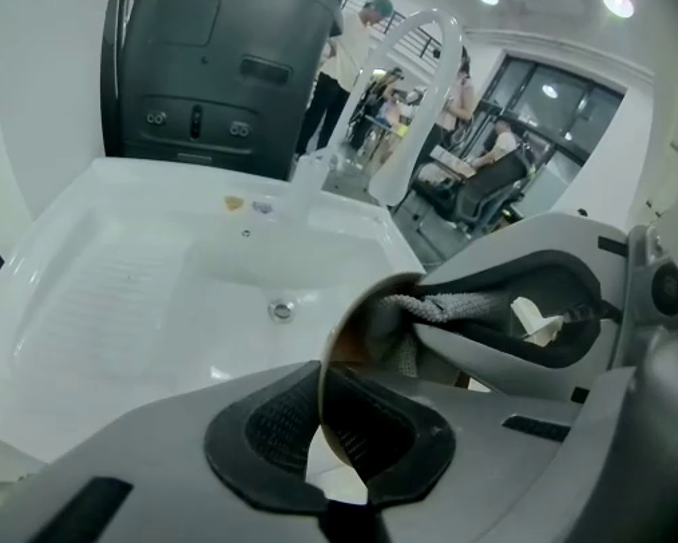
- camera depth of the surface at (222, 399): 6 cm
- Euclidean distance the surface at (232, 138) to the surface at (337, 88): 153 cm
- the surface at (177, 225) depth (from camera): 28 cm
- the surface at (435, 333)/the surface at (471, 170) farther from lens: The surface at (471, 170)
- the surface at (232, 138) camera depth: 44 cm
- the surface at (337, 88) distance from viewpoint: 137 cm
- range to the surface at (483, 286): 9 cm
